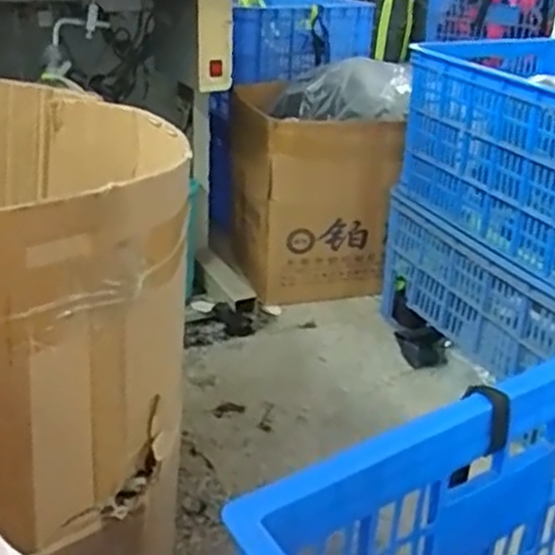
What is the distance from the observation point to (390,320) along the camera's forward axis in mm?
1594

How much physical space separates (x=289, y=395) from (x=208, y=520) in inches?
12.63

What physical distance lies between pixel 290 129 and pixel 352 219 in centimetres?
23.6

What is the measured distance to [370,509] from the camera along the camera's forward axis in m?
0.644

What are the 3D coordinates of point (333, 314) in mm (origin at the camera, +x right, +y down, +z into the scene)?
(123, 80, 1644)

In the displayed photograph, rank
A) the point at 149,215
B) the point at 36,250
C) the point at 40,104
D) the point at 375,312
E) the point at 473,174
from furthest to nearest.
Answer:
the point at 375,312, the point at 473,174, the point at 40,104, the point at 149,215, the point at 36,250

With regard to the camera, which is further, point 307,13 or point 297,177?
point 307,13

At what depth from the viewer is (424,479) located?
0.678 meters

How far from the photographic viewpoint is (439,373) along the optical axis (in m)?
1.418

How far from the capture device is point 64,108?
0.916 m

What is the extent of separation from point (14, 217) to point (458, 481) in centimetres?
48.7

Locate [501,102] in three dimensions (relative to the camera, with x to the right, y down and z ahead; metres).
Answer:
(0.368, -0.287, 1.187)

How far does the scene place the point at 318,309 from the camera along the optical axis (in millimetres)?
1657

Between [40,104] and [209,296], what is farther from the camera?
[209,296]

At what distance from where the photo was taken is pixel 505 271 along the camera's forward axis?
1.265 metres

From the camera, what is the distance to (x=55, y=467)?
0.569 metres

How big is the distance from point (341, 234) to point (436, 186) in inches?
10.95

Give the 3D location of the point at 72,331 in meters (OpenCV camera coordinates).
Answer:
(-0.149, 0.039, 0.548)

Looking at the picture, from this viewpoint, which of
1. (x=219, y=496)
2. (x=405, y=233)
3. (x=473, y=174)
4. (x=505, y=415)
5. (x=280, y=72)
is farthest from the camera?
(x=280, y=72)

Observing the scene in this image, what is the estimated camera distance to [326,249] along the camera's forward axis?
1617 millimetres

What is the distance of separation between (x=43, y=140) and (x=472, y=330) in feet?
2.685

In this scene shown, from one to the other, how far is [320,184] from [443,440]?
0.948 m

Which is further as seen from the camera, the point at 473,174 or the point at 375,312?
the point at 375,312
